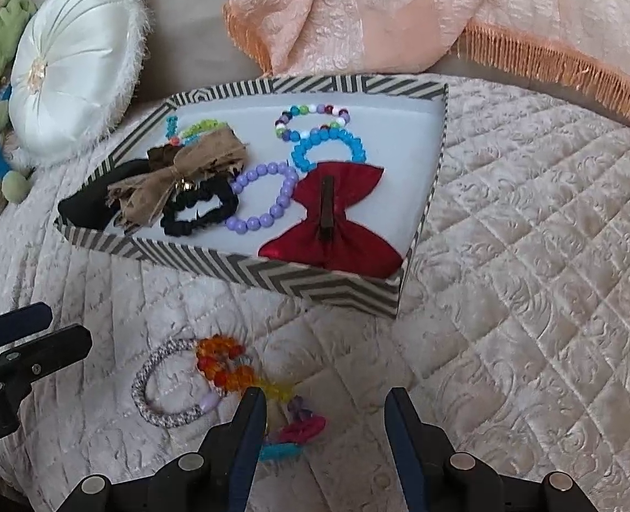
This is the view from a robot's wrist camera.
From the surface at (102, 326) to the surface at (224, 407) it is thirteen centimetres.
The camera's distance to the surface at (186, 185) comes out to twenty-seven centimetres.
The range from the camera to the surface at (224, 407) is sixteen centimetres.
The camera sees the surface at (343, 382) at a depth of sixteen centimetres.
Measured point to point, the surface at (343, 382) and the surface at (395, 218) are eleven centimetres apart.
The distance between the lens and the surface at (102, 326) is twenty-one centimetres.
From the lens, the surface at (340, 445) is about fourteen centimetres away.
By my estimate, the surface at (395, 218) is twenty-two centimetres from the camera.
